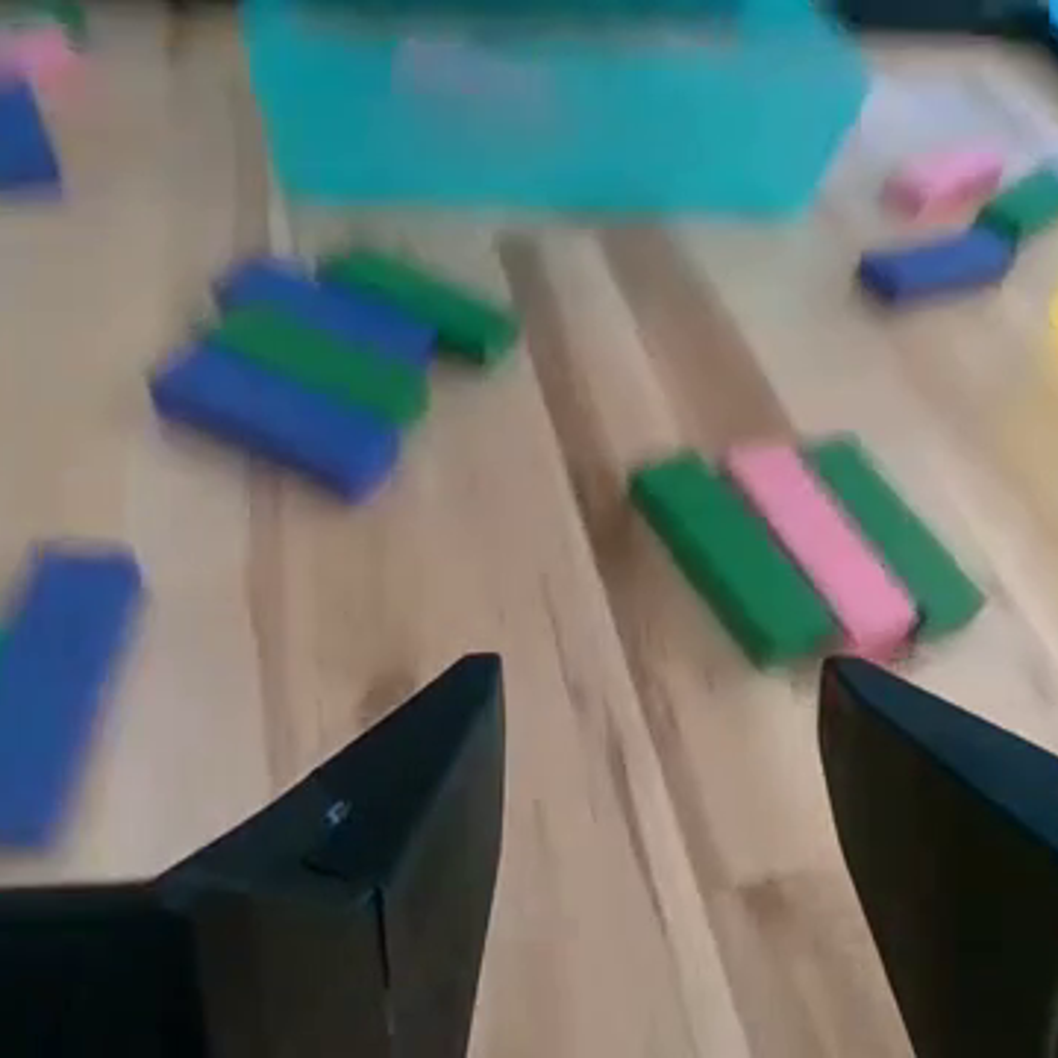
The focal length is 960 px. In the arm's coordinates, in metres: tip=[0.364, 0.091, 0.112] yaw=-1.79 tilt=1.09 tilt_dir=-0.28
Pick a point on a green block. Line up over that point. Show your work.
Green block: pixel (759, 592)
Where the gripper would land: (574, 1009)
Gap right in the image ~ 0.049 m
Gap up in the image ~ 0.107 m
Image right, in the arm's axes = (cos(yaw), sin(yaw)) = (cos(-1.79), sin(-1.79)) = (-0.217, -0.976)
Image up, in the arm's axes = (-sin(yaw), cos(yaw)) = (0.976, -0.217)
Move = gap right * image right + gap up * image up = 0.049 * (-0.217, -0.976) + 0.107 * (0.976, -0.217) = (0.094, -0.071) m
Target = tip + move = (0.364, 0.091) + (0.094, -0.071) = (0.458, 0.020) m
Length of the move = sqrt(0.094**2 + (-0.071)**2) = 0.118 m
Lined up already (within 0.02 m)? 0.118 >= 0.02, so no
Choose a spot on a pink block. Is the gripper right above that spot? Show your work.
Pink block: pixel (862, 592)
Where the gripper would land: (574, 1009)
Gap right in the image ~ 0.080 m
Gap up in the image ~ 0.111 m
Image right, in the arm's axes = (cos(yaw), sin(yaw)) = (cos(-1.79), sin(-1.79)) = (-0.217, -0.976)
Image up, in the arm's axes = (-sin(yaw), cos(yaw)) = (0.976, -0.217)
Move = gap right * image right + gap up * image up = 0.080 * (-0.217, -0.976) + 0.111 * (0.976, -0.217) = (0.091, -0.102) m
Target = tip + move = (0.364, 0.091) + (0.091, -0.102) = (0.455, -0.011) m
Length of the move = sqrt(0.091**2 + (-0.102)**2) = 0.137 m
Lined up (within 0.02 m)? 0.137 >= 0.02, so no
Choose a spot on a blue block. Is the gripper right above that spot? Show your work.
Blue block: pixel (13, 762)
Where the gripper would land: (574, 1009)
Gap right in the image ~ -0.125 m
Gap up in the image ~ 0.040 m
Image right, in the arm's axes = (cos(yaw), sin(yaw)) = (cos(-1.79), sin(-1.79)) = (-0.217, -0.976)
Image up, in the arm's axes = (-sin(yaw), cos(yaw)) = (0.976, -0.217)
Move = gap right * image right + gap up * image up = -0.125 * (-0.217, -0.976) + 0.040 * (0.976, -0.217) = (0.066, 0.113) m
Target = tip + move = (0.364, 0.091) + (0.066, 0.113) = (0.430, 0.204) m
Length of the move = sqrt(0.066**2 + 0.113**2) = 0.131 m
Lined up (within 0.02 m)? 0.131 >= 0.02, so no
